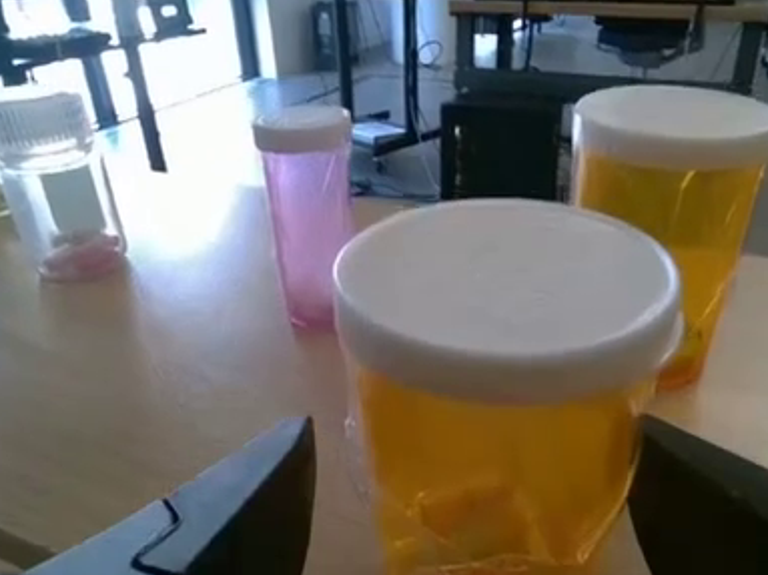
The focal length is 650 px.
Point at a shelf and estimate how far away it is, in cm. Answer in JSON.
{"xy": [1, 399], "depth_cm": 17.1}
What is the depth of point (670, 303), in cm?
7.7
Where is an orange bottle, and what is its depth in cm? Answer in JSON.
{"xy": [506, 417], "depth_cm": 7.6}
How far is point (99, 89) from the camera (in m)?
3.67
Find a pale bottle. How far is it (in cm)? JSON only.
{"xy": [59, 183], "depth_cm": 21.7}
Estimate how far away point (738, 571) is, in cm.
7.3
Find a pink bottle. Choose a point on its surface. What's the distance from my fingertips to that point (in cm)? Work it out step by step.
Where the fingertips would meet: pixel (480, 440), depth ~ 10.9 cm
Pink bottle: pixel (305, 211), depth ~ 17.7 cm
Forward = object depth - fingertip depth = 17.7 - 10.9 = 6.8 cm
Right of the fingertips ~ -4.1 cm
Down from the fingertips ~ -5.1 cm
Distance = sqrt(forward**2 + right**2 + down**2) = sqrt(6.8**2 + (-4.1)**2 + (-5.1)**2) = 9.4 cm
